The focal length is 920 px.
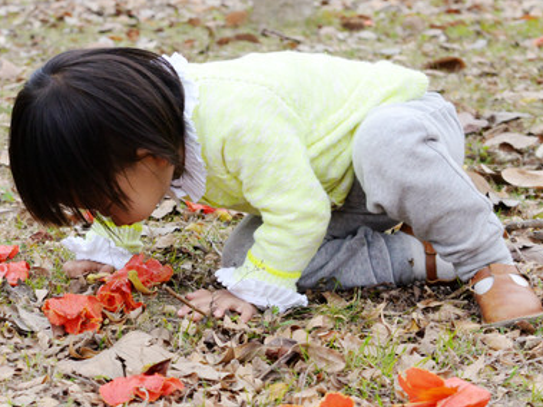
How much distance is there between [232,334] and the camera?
2.57m

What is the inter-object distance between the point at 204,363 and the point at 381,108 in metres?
0.91

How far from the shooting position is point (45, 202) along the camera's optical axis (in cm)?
239

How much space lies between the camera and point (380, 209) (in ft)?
9.02

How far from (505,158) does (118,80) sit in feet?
7.40

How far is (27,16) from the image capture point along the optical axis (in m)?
7.57

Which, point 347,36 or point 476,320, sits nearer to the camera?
point 476,320

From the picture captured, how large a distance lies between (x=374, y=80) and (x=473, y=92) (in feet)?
8.16

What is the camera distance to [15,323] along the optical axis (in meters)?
2.60

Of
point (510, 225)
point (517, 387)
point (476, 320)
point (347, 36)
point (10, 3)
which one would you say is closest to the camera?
point (517, 387)

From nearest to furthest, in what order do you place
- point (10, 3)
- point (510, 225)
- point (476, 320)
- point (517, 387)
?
point (517, 387) < point (476, 320) < point (510, 225) < point (10, 3)

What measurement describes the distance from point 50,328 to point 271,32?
4177 millimetres

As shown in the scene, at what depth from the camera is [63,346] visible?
2.49 meters

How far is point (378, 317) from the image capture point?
267cm

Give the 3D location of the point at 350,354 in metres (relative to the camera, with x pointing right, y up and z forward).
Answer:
(0.20, -0.39, 2.40)

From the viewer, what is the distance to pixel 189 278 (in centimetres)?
303

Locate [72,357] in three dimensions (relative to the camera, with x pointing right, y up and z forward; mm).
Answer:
(-533, -413, 2438)

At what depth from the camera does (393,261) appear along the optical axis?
9.41 ft

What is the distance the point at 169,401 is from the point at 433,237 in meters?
0.96

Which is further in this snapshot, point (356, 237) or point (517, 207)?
point (517, 207)

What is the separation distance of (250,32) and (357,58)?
3.58 ft

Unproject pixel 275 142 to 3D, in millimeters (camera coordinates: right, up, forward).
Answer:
(11, 167, 2543)

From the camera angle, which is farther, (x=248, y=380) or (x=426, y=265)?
(x=426, y=265)
